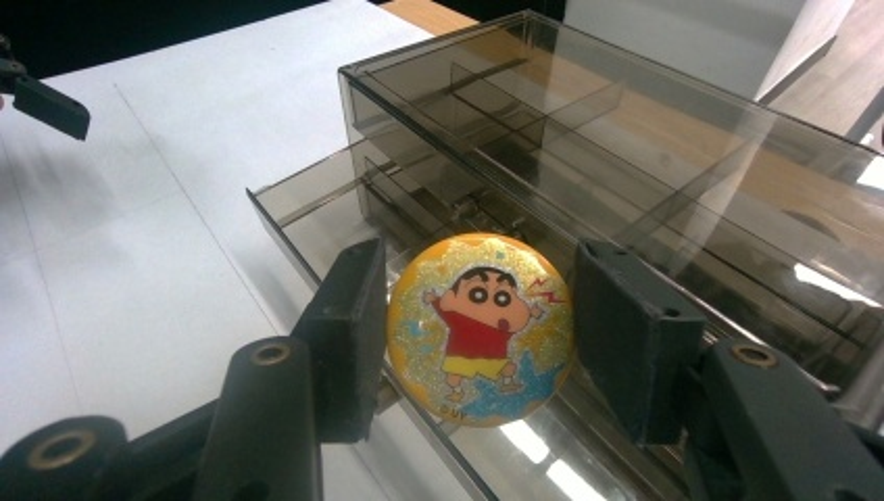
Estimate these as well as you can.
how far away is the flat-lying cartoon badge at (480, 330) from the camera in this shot 8.5cm
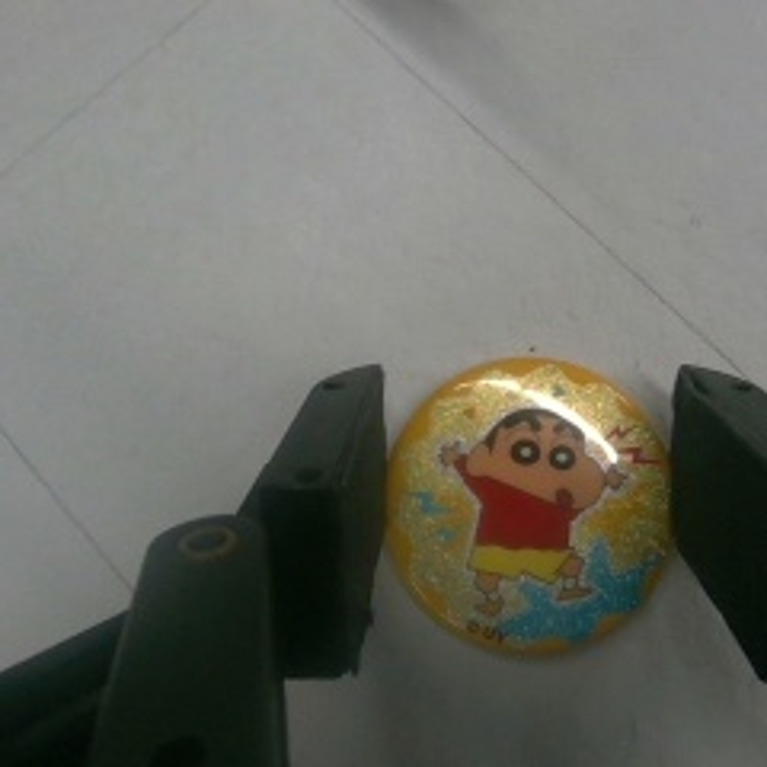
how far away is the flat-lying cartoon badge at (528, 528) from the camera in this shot 8.5cm
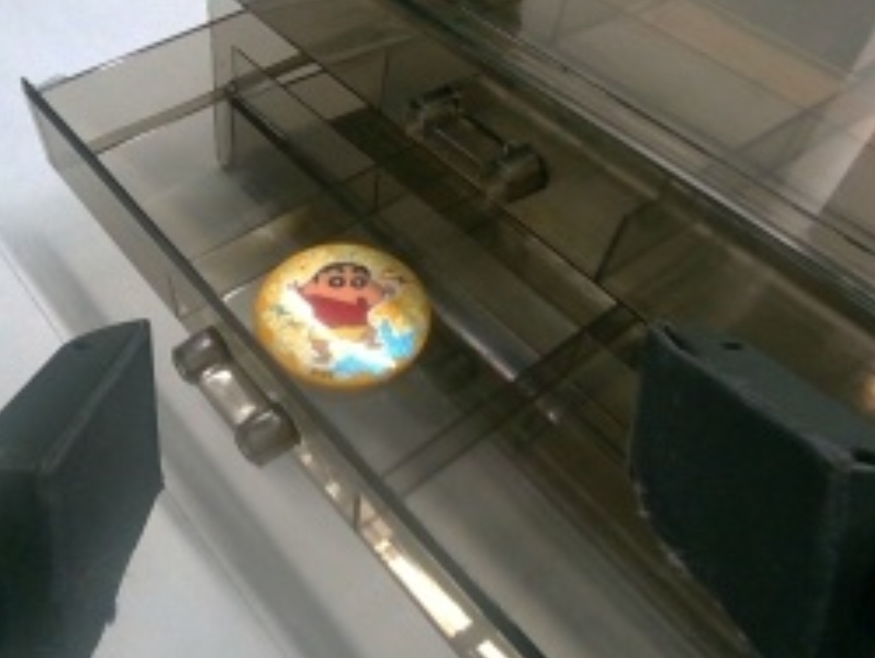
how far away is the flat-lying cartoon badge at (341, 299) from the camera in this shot 18.9cm
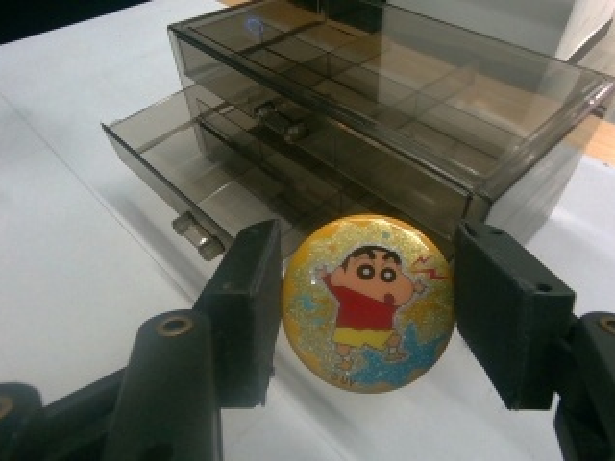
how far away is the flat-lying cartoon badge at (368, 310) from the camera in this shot 8.5cm
